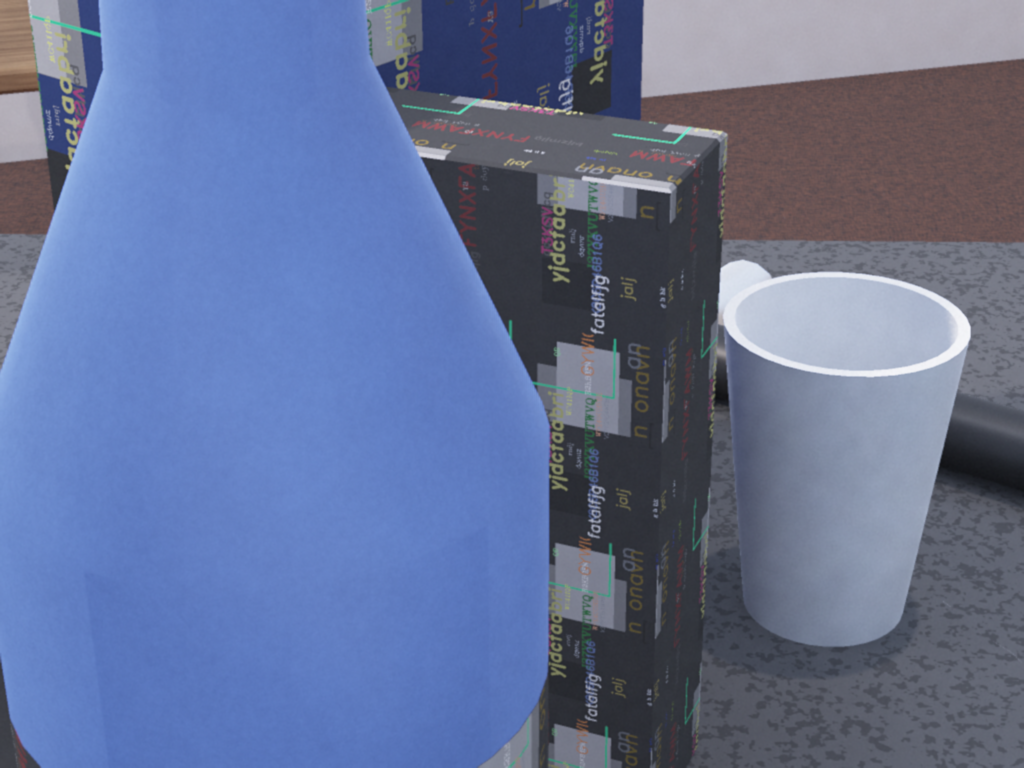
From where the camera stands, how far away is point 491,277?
0.406m

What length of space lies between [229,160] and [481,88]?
10.79 inches

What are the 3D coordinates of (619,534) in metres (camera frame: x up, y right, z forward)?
(-0.034, 0.024, 0.422)

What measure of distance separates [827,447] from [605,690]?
0.096m

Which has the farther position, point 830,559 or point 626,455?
point 830,559

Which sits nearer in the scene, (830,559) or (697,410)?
(697,410)

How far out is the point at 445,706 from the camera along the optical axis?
0.237 m

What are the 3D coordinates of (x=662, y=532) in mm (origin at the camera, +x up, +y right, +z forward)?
(-33, 33, 420)

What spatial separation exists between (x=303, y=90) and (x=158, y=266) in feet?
0.086

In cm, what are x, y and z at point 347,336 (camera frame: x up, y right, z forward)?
(0.6, -1.9, 22.0)

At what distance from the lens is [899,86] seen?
3.458m

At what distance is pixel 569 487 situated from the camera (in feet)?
1.384

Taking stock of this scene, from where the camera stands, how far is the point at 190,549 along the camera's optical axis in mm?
218

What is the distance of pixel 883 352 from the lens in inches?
21.14

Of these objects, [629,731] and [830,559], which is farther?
[830,559]

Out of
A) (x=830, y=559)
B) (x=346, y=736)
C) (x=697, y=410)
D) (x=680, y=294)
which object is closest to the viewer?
(x=346, y=736)

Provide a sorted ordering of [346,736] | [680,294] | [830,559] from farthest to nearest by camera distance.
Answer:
[830,559]
[680,294]
[346,736]

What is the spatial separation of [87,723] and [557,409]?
0.194m

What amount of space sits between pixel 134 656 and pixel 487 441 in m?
0.050

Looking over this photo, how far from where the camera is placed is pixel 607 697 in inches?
17.44

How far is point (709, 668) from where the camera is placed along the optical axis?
1.704 ft

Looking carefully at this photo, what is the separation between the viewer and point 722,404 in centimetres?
65.8

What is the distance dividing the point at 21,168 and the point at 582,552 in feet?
9.270
